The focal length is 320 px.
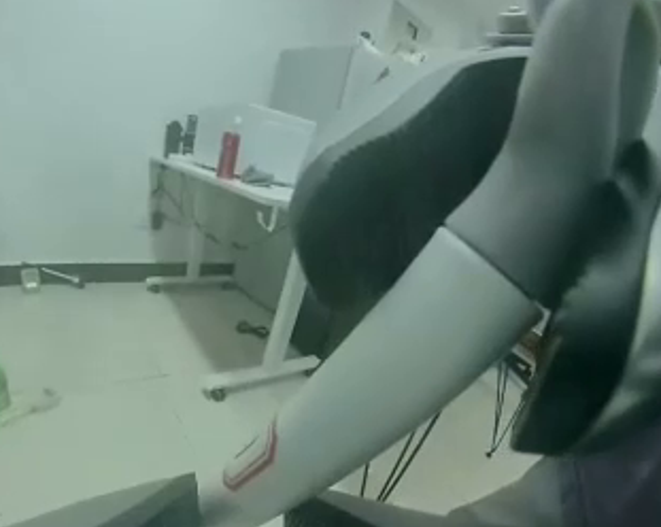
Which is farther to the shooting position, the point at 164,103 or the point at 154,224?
the point at 154,224

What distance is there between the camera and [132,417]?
824 mm

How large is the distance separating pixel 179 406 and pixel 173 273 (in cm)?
108.2

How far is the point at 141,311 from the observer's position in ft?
4.636

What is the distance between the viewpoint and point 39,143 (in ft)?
3.628

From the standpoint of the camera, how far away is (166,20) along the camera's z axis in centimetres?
131.3

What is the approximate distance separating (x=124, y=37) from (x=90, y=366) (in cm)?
155.6

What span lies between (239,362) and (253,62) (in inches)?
64.55

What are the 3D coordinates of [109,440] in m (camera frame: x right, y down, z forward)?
(-0.637, 0.526, 0.704)

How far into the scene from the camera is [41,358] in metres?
0.857

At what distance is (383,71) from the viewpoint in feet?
5.407

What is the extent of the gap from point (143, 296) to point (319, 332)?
98.9cm

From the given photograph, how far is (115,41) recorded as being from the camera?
1193 millimetres

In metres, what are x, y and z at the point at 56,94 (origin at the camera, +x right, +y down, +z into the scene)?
(-1.202, -0.870, 1.093)

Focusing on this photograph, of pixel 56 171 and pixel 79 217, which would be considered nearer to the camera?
pixel 56 171

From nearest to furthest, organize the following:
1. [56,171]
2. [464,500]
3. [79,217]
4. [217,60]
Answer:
[464,500], [56,171], [79,217], [217,60]

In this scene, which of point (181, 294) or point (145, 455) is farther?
point (181, 294)

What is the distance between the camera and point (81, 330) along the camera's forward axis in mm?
1101

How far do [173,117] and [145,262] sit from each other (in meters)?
0.845

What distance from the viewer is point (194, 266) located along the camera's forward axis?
1830mm

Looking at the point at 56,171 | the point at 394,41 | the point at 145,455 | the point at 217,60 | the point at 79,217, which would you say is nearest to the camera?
the point at 145,455

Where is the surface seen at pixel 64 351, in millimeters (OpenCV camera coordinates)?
(-1032, 327, 945)

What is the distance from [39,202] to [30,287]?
45.6 cm
